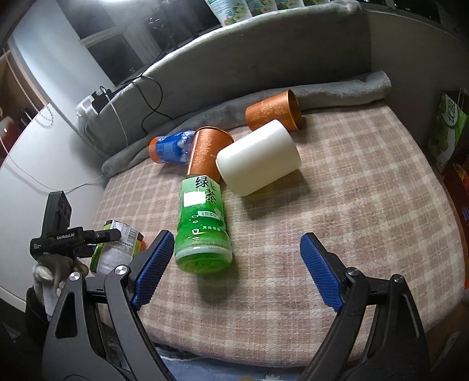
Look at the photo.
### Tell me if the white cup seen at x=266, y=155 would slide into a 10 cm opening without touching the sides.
Yes

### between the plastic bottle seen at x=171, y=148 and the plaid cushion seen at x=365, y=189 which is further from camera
plastic bottle

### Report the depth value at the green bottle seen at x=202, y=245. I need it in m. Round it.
0.17

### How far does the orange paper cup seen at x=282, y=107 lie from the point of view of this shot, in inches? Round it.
10

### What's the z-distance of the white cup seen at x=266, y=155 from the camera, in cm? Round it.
21

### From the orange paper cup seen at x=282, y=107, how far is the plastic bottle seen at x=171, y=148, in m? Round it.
0.21

